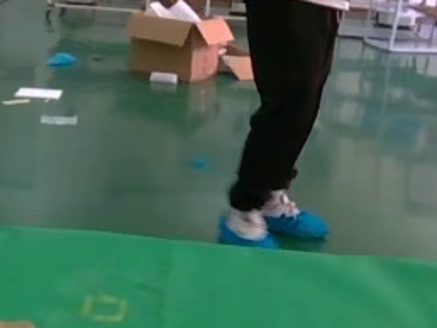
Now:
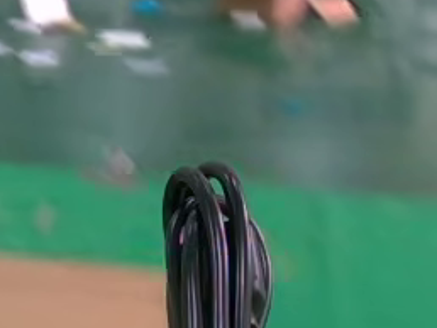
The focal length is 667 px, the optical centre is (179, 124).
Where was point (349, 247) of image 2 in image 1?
[187, 295]
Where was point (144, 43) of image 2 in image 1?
[59, 97]
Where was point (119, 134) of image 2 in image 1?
[26, 189]
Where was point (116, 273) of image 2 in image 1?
out of view
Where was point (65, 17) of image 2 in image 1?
out of view
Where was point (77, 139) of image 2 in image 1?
out of view
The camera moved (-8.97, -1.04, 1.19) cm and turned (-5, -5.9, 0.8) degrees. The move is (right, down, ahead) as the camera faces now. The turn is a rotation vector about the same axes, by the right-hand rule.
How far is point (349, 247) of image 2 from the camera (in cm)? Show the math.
In image 1: (187, 295)
Lens distortion: small
Corrected for the turn = (187, 295) rotated by (5, 5.9, -0.8) degrees = (257, 234)
Parallax in x = 257 - 349 = -92 px
Pixels from centre = 257 - 179 = 78 px
Depth = (focal length * move right - pixels from centre * move ahead) / parallax = (667 * (-8.97) - 78 * 1.19) / (-92) = (-5982.99 - 92.82) / (-92) = -6075.81 / (-92) = 66.0 cm
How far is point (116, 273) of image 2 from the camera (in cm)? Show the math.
In image 1: out of view, so can't triangulate
Depth by eye ~ 60.9 cm
